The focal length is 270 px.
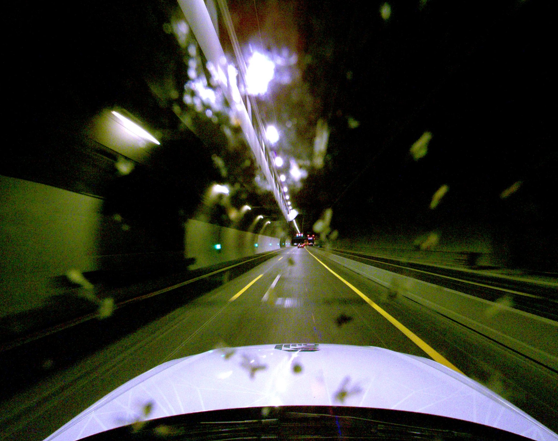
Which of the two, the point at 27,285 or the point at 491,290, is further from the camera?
the point at 491,290

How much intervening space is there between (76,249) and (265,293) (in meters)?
5.72

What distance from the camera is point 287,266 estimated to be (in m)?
18.6

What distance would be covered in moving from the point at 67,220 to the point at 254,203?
16859 millimetres

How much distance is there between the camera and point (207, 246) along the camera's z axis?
64.9 ft

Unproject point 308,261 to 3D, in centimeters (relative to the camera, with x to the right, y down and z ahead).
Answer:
(264, 353, 2347)

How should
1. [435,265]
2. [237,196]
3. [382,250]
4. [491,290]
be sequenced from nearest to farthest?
[491,290]
[435,265]
[237,196]
[382,250]

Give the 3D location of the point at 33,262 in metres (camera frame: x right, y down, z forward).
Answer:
(-6.00, 1.05, 6.96)

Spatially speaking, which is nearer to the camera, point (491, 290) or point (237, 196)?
point (491, 290)

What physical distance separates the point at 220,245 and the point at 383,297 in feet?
57.8

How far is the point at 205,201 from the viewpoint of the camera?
16947 millimetres

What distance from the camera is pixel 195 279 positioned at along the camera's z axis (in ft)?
40.3

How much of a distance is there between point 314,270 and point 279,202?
12.9 m

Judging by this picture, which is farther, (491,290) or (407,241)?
(407,241)

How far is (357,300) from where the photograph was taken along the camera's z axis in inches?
271

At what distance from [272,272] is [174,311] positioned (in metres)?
8.66

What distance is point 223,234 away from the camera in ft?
77.8

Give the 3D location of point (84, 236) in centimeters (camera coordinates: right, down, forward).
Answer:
(-592, 50, 861)

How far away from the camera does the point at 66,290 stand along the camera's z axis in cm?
763

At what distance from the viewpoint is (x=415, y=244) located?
909 inches

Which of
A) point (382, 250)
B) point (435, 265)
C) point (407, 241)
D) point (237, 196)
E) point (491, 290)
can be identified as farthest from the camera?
point (382, 250)

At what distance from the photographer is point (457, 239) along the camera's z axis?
16926mm

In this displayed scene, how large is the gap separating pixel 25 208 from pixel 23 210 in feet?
0.26
